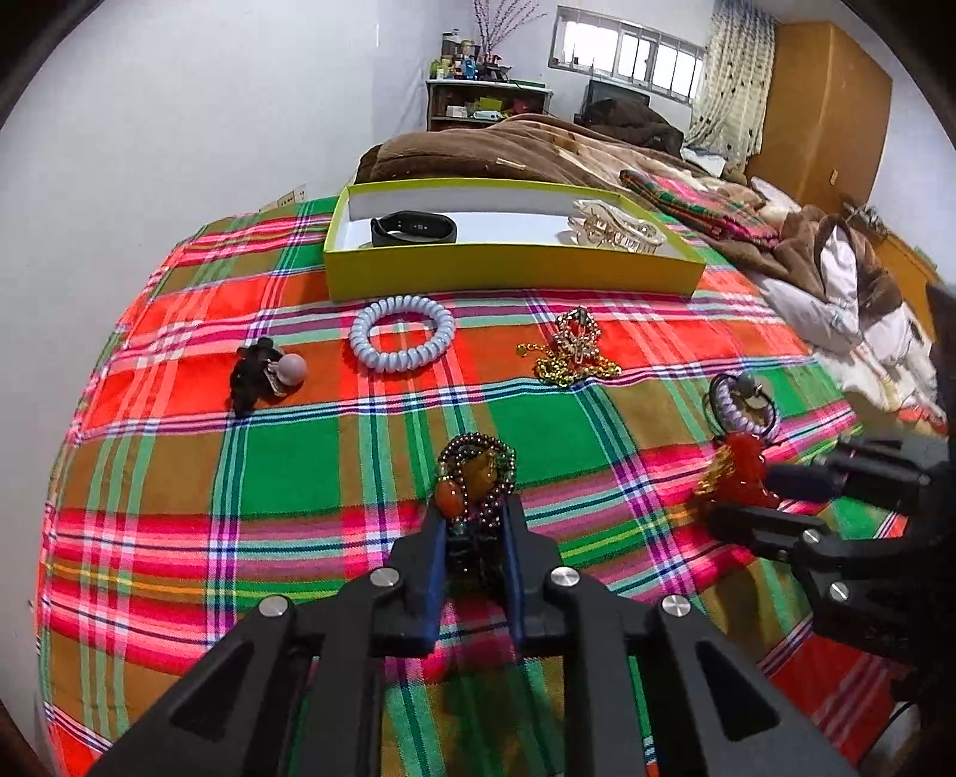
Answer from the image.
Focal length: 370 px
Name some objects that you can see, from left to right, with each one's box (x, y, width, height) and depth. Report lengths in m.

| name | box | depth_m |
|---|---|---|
| yellow-green box | [324, 178, 381, 123] | 0.281 |
| brown blanket | [356, 114, 344, 95] | 0.526 |
| black fitness band | [370, 211, 87, 36] | 0.256 |
| gold chain necklace | [517, 307, 104, 82] | 0.185 |

